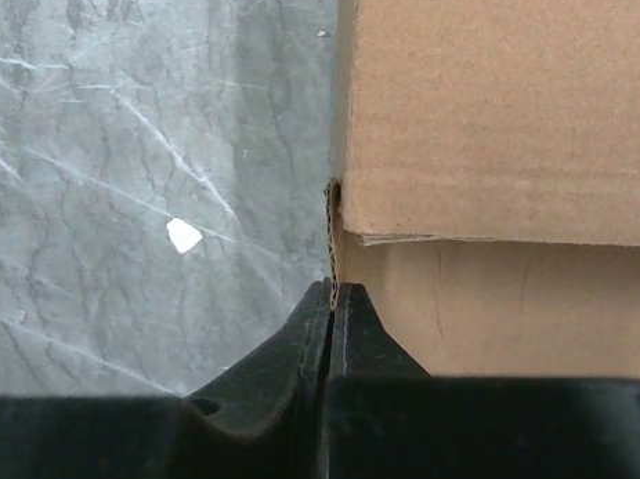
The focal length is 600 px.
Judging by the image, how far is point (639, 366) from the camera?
0.177 metres

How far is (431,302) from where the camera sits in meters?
0.174

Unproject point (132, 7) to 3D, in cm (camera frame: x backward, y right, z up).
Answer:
(-16.0, -4.9, 6.1)

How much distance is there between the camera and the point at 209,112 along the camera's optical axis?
16.7cm

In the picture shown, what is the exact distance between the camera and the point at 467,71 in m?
0.102

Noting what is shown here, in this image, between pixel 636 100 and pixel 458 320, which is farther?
pixel 458 320

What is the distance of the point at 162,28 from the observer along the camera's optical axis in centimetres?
16.1

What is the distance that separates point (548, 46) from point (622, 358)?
0.116m

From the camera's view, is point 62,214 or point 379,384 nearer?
point 379,384

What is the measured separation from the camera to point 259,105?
0.545ft

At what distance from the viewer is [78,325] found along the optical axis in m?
0.184

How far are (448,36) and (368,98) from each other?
1.7 cm

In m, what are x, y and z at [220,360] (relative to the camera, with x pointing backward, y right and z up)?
(-0.188, -0.030, -0.037)

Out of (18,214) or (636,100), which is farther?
(18,214)

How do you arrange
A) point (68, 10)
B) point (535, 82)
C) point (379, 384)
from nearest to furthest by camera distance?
point (379, 384)
point (535, 82)
point (68, 10)

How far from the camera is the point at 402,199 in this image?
4.26 inches

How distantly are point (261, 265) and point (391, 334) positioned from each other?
43 millimetres

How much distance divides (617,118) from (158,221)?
4.88 inches

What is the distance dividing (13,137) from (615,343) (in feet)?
0.601

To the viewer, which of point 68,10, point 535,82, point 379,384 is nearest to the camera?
point 379,384

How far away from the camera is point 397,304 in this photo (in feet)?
0.573

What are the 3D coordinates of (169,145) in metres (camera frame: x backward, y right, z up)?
(-0.169, -0.042, 0.026)

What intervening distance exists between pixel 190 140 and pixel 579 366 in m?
0.133
